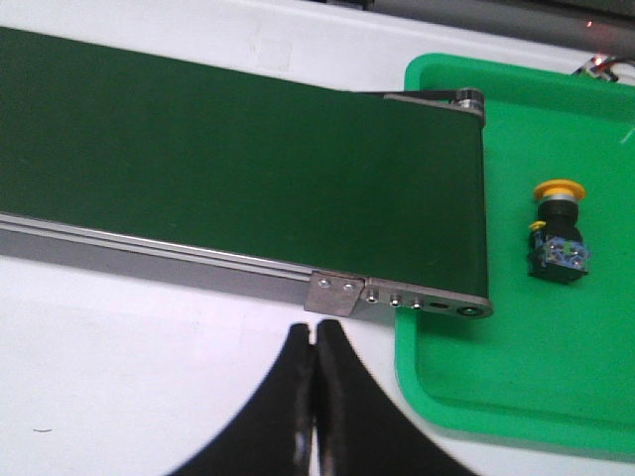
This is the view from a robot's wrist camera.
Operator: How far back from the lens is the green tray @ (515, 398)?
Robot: Maybe 33.8 cm.
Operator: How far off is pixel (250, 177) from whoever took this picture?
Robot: Looks like 32.1 cm.
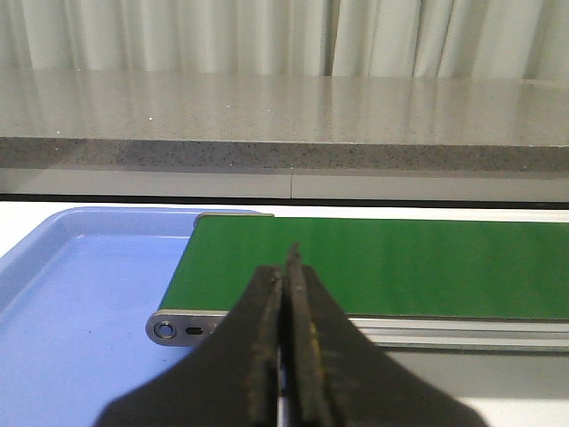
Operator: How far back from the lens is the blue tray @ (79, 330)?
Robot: Maybe 38.1 cm.
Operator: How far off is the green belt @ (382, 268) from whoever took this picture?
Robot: Looks like 36.1 cm.
